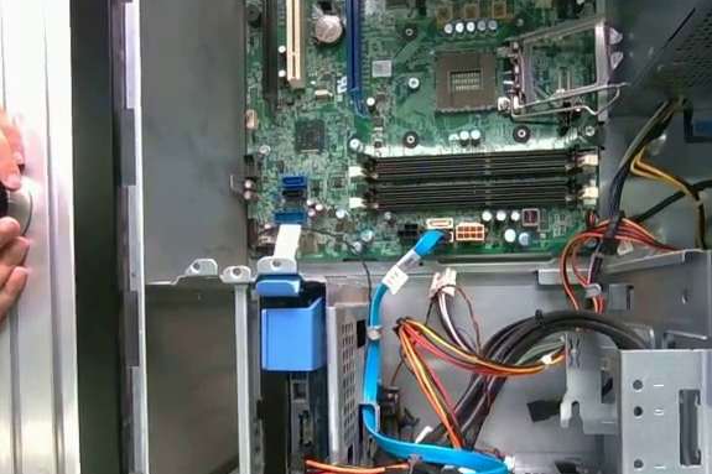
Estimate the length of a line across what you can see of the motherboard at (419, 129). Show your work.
Physical size ~ 24.3 cm
Endpoints: (247, 129), (598, 129)
Apparent size = 598 - 247 = 351 px
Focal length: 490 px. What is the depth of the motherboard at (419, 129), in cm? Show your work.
Depth = focal length * physical size / apparent size = 490 * 24.3 / 351 = 33.9 cm
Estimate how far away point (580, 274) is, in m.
0.310
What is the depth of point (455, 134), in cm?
33.5
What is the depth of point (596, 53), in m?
0.302
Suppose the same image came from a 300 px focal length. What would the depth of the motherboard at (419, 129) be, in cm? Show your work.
Depth = focal length * physical size / apparent size = 300 * 24.3 / 351 = 20.8 cm
